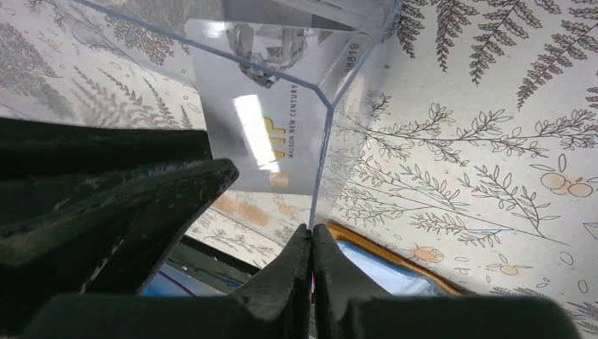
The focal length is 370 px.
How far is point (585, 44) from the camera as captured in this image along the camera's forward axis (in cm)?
10.9

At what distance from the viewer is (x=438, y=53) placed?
134 millimetres

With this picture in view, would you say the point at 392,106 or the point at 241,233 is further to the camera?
the point at 241,233

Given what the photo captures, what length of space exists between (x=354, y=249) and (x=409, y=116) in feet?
0.395

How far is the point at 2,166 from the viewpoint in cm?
10.8

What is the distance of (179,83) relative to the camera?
0.224 metres

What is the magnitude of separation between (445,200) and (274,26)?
0.126m

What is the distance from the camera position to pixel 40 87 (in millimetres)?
328

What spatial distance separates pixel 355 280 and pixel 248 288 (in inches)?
0.99

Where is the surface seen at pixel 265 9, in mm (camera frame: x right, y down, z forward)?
(-11, -53, 125)

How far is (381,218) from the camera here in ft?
0.740

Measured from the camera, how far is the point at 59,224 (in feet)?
0.349

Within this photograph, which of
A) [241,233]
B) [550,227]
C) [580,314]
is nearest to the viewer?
[550,227]

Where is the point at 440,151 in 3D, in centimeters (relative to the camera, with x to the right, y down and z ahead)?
(6.5, -0.8, 16.7)

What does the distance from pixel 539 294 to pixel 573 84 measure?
141mm

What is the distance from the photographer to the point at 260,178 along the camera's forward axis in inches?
6.12

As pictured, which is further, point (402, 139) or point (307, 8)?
point (402, 139)

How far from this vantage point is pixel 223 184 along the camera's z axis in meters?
0.144

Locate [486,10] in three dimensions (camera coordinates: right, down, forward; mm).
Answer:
(60, -50, 116)

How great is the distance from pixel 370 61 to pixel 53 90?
0.955 ft

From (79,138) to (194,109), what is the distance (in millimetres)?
121

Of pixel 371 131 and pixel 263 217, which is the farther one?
pixel 263 217

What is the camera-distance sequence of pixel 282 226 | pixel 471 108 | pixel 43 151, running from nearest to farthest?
pixel 43 151, pixel 471 108, pixel 282 226
